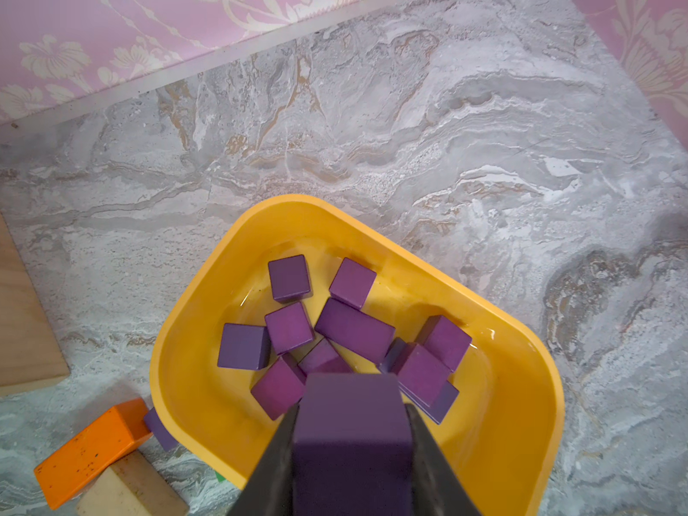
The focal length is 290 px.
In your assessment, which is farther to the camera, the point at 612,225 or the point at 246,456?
the point at 612,225

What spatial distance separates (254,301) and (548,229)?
11.04 inches

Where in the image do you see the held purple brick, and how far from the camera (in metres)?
(351, 428), 0.075 metres

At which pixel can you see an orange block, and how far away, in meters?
(90, 451), 0.203 meters

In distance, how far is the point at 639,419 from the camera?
238 mm

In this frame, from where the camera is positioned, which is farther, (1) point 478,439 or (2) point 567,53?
(2) point 567,53

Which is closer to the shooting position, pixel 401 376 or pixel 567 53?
pixel 401 376

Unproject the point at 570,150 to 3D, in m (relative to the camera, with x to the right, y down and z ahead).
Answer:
(0.236, -0.105, 0.292)

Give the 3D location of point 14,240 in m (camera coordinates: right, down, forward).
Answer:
(-0.289, -0.014, 0.264)

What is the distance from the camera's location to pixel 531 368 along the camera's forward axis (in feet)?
0.648

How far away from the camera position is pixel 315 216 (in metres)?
0.218

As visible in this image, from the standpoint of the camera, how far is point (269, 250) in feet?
0.813

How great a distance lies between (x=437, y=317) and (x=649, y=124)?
1.049 feet

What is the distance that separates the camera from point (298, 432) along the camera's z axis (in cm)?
7.5

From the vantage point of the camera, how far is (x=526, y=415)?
19.7cm

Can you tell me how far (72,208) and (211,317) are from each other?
177 millimetres

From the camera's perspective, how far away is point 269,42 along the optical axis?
31.8 cm

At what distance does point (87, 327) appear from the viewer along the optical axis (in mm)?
249

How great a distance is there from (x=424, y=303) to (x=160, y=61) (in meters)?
0.363
